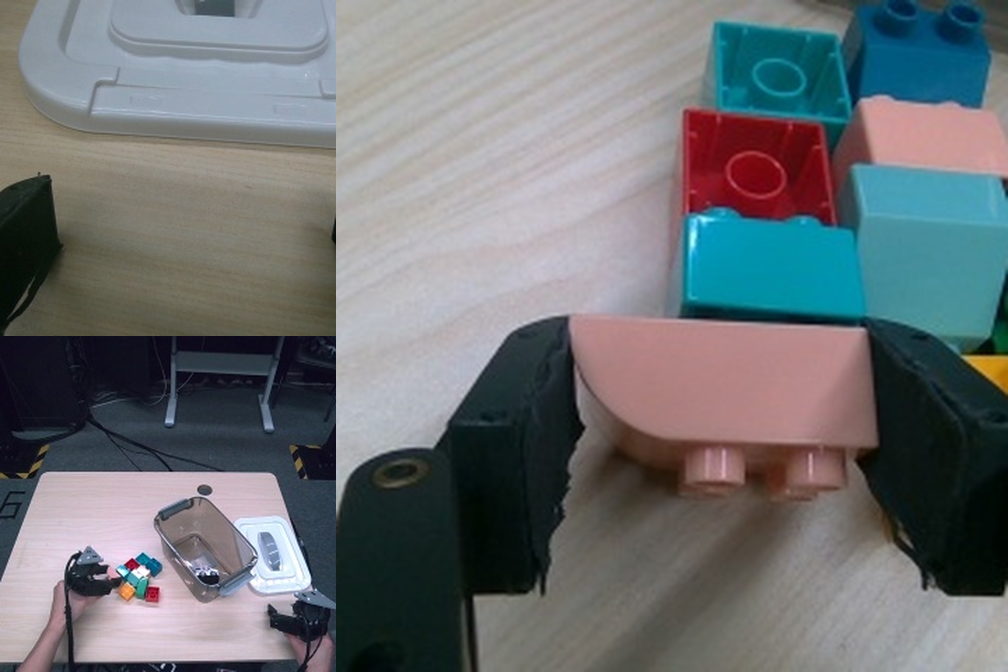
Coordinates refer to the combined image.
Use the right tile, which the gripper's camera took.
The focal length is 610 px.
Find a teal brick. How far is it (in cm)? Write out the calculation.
Position in the image: (768, 264)
Opposite edges: (681, 262), (860, 271)
Apparent size = √((860 - 681)² + (271 - 262)²) = 179 px
True size ≈ 2.8 cm
Depth = focal length · true size / apparent size = 610 · 2.8 / 179 = 9.5 cm
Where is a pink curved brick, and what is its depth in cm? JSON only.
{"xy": [723, 385], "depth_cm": 8.5}
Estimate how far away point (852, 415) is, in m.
0.09
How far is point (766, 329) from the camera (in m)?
0.09
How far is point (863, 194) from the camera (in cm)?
11.7
